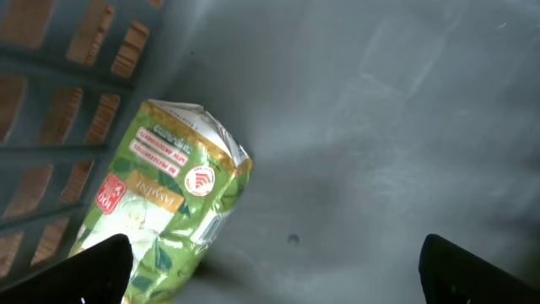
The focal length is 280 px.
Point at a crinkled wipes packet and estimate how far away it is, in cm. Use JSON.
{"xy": [175, 181], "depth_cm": 11.9}
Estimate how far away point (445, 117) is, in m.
0.144
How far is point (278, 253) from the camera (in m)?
0.161
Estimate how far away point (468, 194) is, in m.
0.146
